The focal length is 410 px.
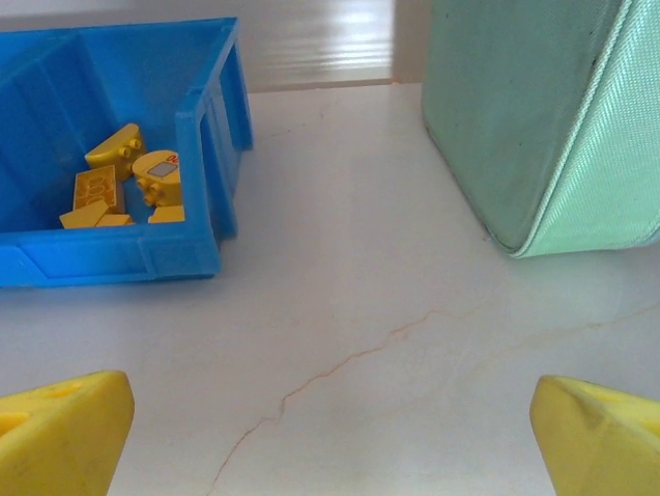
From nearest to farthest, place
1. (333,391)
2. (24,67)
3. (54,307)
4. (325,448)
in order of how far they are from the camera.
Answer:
(325,448), (333,391), (54,307), (24,67)

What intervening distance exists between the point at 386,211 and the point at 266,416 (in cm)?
18.6

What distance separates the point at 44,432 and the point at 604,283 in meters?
0.301

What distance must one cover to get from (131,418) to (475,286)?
223 mm

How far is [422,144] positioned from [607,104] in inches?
8.68

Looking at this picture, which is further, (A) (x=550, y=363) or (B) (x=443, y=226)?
(B) (x=443, y=226)

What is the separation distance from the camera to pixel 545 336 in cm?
23.7

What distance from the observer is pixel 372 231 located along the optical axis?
31.2 cm

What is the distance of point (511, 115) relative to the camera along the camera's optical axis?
0.260 meters

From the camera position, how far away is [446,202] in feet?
1.099

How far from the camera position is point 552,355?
0.748 ft

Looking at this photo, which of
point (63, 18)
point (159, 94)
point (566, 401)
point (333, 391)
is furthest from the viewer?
point (63, 18)

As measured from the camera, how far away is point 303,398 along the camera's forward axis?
21.5cm

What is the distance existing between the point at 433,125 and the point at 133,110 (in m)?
0.299

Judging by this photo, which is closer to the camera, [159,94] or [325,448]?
[325,448]

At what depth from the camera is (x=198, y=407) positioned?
0.700ft

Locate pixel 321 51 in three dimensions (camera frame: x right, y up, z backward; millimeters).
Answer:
(-11, 258, -533)

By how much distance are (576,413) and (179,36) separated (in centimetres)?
40.4

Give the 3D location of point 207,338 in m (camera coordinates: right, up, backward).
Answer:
(-0.074, -0.055, -0.245)

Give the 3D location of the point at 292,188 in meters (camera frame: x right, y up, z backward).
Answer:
(-0.033, 0.053, -0.359)

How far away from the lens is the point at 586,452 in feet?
0.250

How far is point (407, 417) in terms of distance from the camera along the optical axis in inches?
8.08

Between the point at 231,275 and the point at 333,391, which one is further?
the point at 231,275
